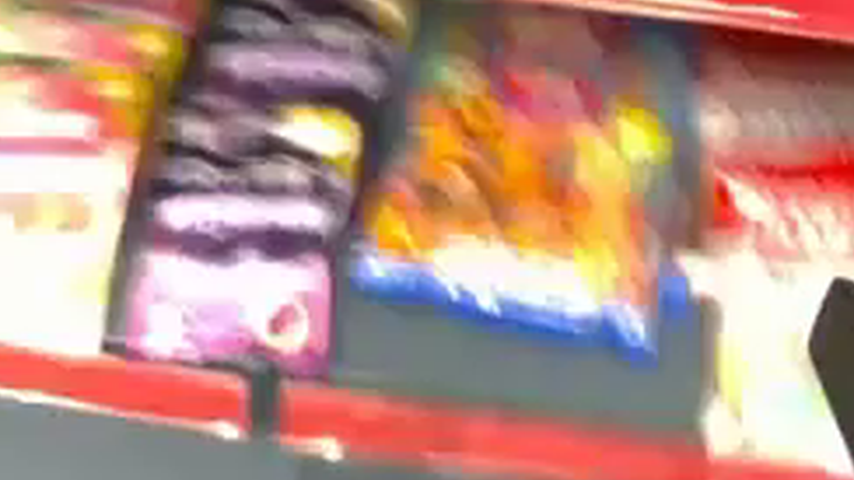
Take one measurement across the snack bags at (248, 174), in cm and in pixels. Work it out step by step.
Real size: about 12.3 cm
Endpoints: (147, 150), (355, 200)
Apparent size = sqrt((355 - 147)^2 + (200 - 150)^2) = 214 px
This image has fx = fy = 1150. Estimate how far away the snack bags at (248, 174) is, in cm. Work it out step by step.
Distance = focal length * real size / apparent size = 1150 * 12.3 / 214 = 66.1 cm
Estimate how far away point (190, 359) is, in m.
0.617
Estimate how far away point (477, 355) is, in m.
0.614
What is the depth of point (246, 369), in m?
0.617
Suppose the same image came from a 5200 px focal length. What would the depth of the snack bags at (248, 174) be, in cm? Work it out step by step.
Distance = focal length * real size / apparent size = 5200 * 12.3 / 214 = 298.9 cm
